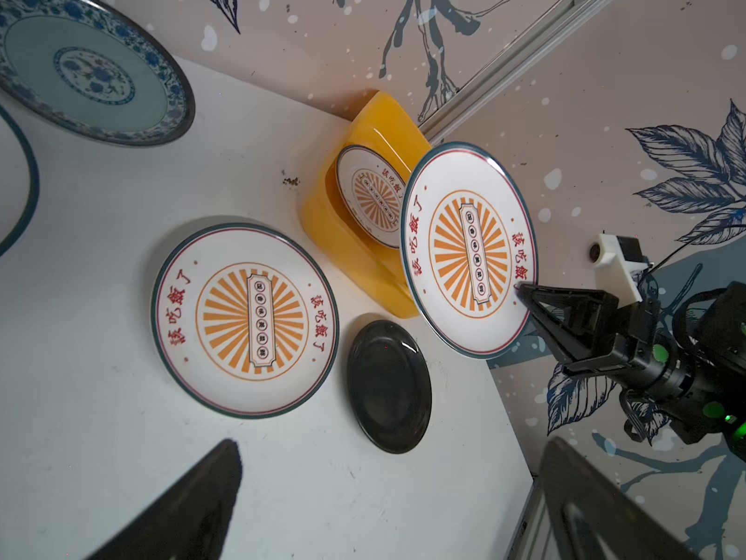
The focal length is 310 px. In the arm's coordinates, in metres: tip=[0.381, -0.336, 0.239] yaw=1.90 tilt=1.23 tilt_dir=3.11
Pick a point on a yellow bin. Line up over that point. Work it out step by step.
Yellow bin: at (355, 243)
Where the gripper would land: (160, 489)
Offset right in the image ≈ 0.097 m
Offset up in the image ≈ 0.223 m
Image right, in the arm's axes = (cos(yaw), sin(yaw)) = (cos(1.90), sin(1.90)) = (-0.323, 0.946)
Image up, in the arm's axes = (-sin(yaw), cos(yaw)) = (-0.946, -0.323)
Move = offset right × image right + offset up × image up = 0.097 × (-0.323, 0.946) + 0.223 × (-0.946, -0.323) = (-0.242, 0.020) m
Goal = tip + move = (0.381, -0.336) + (-0.242, 0.020) = (0.139, -0.316) m
Length of the move = √((-0.242)² + 0.020²) = 0.243 m
Lined up before moving (within 0.02 m)? 0.243 ≥ 0.02, so no
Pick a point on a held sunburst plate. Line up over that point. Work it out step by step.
Held sunburst plate: at (469, 250)
Where the gripper would land: (160, 489)
Offset right in the image ≈ 0.138 m
Offset up in the image ≈ 0.169 m
Image right, in the arm's axes = (cos(yaw), sin(yaw)) = (cos(1.90), sin(1.90)) = (-0.323, 0.946)
Image up, in the arm's axes = (-sin(yaw), cos(yaw)) = (-0.946, -0.323)
Move = offset right × image right + offset up × image up = 0.138 × (-0.323, 0.946) + 0.169 × (-0.946, -0.323) = (-0.204, 0.076) m
Goal = tip + move = (0.381, -0.336) + (-0.204, 0.076) = (0.177, -0.260) m
Length of the move = √((-0.204)² + 0.076²) = 0.218 m
Lined up before moving (within 0.02 m)? 0.218 ≥ 0.02, so no
